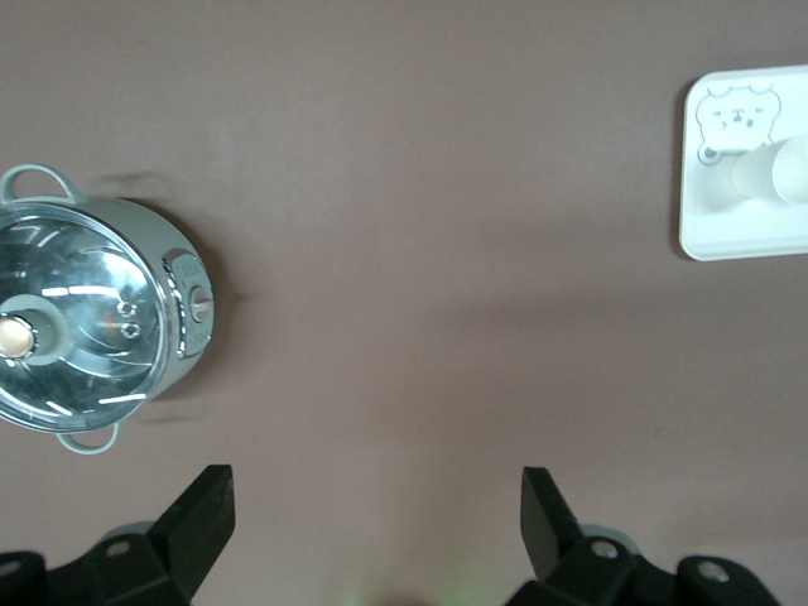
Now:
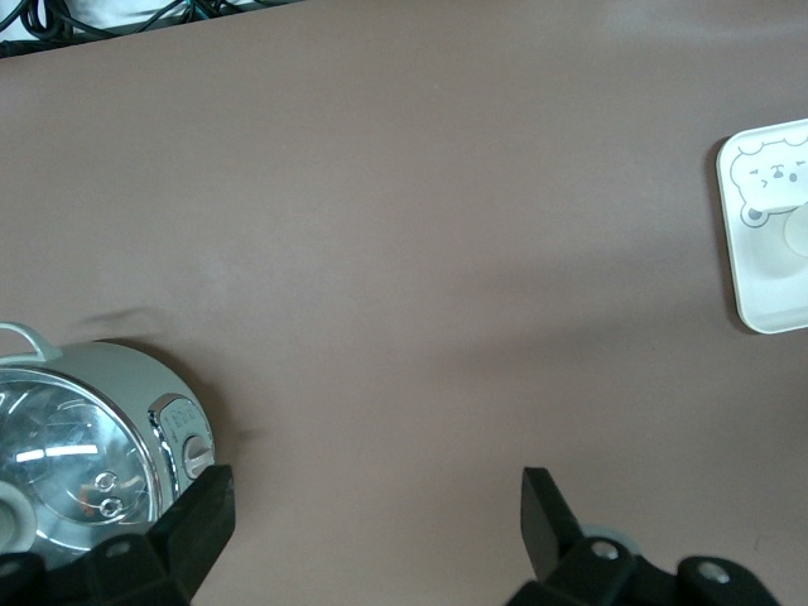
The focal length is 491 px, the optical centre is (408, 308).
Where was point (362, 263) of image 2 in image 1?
[358, 154]
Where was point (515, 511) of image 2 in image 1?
[465, 386]
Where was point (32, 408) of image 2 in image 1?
[58, 247]
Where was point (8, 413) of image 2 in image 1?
[37, 246]
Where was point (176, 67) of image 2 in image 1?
out of view
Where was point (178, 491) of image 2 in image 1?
[185, 328]
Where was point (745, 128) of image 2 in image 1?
[716, 69]
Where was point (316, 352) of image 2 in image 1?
[309, 231]
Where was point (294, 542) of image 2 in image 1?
[276, 392]
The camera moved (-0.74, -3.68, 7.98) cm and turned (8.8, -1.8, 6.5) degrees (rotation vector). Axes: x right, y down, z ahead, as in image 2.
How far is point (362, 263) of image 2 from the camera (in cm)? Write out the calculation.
In image 1: (358, 154)
Lens distortion: small
Without the rotation = (358, 154) rotated by (-8.8, 1.8, -6.5) degrees = (363, 239)
Parallax in y = 239 - 263 = -24 px
Pixels from centre = 239 - 308 = -69 px
Depth = (focal length * move down - pixels from centre * move ahead) / parallax = (491 * (-3.68) - (-69) * 7.98) / (-24) = (-1806.88 - (-550.62)) / (-24) = -1256.26 / (-24) = 52.3 cm
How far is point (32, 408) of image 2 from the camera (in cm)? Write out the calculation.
In image 1: (58, 247)
Lens distortion: small
Without the rotation = (58, 247) rotated by (-8.8, 1.8, -6.5) degrees = (81, 361)
Parallax in x = 81 - 32 = 49 px
Pixels from centre = 81 - 408 = -327 px
Depth = (focal length * move right - pixels from centre * move ahead) / parallax = (491 * (-0.74) - (-327) * 7.98) / 49 = (-363.34 - (-2609.46)) / 49 = 2246.12 / 49 = 45.8 cm
